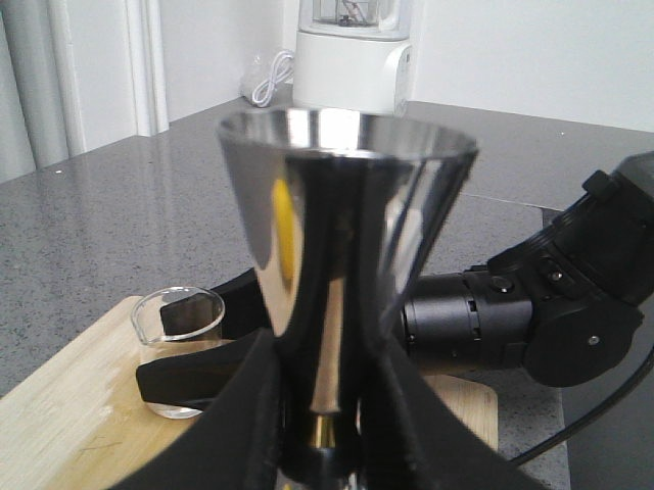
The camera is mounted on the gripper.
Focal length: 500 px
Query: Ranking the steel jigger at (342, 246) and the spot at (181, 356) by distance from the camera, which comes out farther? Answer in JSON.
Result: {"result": "spot at (181, 356)"}
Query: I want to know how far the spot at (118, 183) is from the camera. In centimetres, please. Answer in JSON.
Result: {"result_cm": 63.2}
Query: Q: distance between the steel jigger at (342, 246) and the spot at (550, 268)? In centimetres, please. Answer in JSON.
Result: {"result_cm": 22.8}
